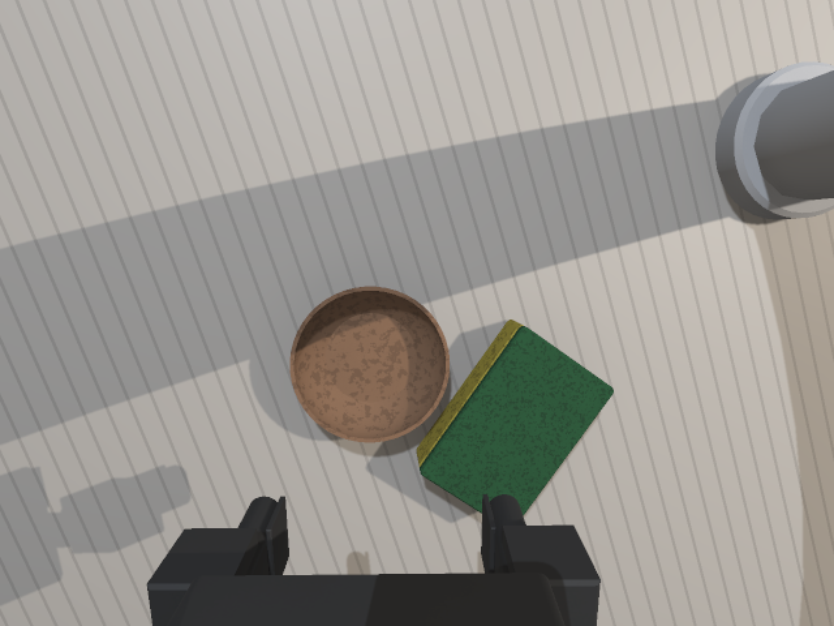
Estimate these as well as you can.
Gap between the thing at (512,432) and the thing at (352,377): 1.2 cm
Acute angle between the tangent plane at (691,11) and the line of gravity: 90 deg
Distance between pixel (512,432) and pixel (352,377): 10.0 cm
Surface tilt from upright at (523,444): 90 deg
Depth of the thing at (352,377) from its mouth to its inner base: 2.1 cm
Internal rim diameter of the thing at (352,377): 8.6 cm
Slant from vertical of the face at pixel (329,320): 46 deg
